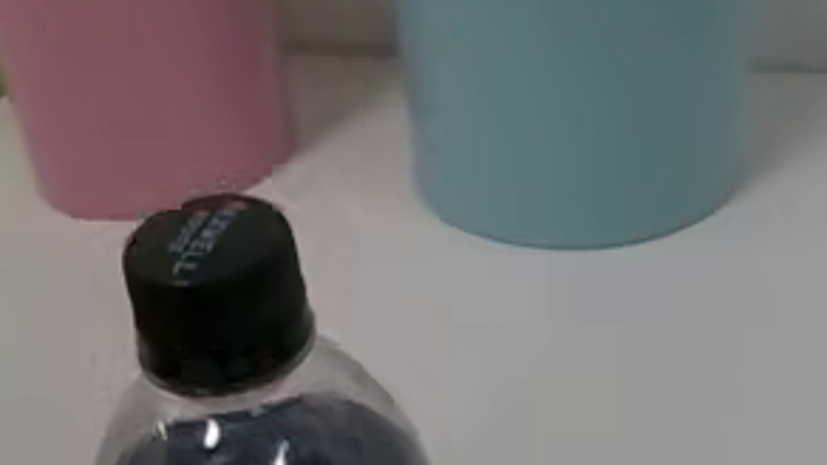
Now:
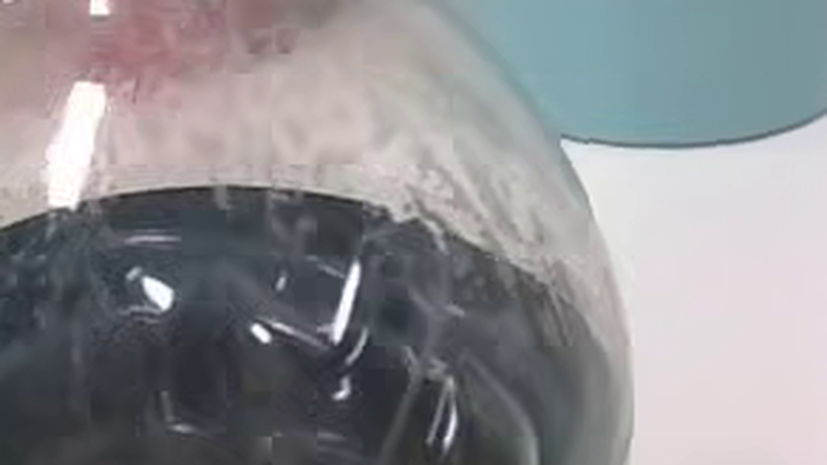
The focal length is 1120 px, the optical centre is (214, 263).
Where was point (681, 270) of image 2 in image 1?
[591, 347]
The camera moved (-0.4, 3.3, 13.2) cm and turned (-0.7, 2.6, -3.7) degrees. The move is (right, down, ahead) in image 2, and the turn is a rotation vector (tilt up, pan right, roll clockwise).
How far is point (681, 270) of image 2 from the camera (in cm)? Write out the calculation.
Match in image 1: (591, 347)
Lens distortion: small
Corrected for the turn = (591, 347) rotated by (0.7, -2.6, 3.7) degrees = (529, 354)
Shift in x = 529 - 681 = -152 px
Pixels from centre = 529 - 214 = 315 px
Depth = (focal length × move right - pixels from centre × move ahead) / shift = (1120 × (-0.4) - 315 × 13.2) / (-152) = (-448 - 4158) / (-152) = -4606 / (-152) = 30.3 cm
